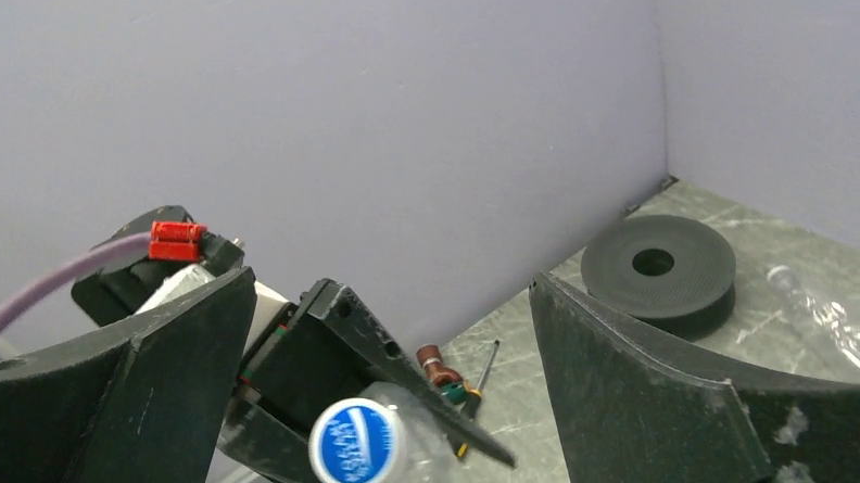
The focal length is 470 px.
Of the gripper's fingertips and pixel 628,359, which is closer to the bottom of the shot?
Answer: pixel 628,359
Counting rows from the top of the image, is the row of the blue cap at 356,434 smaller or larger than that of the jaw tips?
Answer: larger
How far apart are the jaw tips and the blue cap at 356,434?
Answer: approx. 2.1 inches
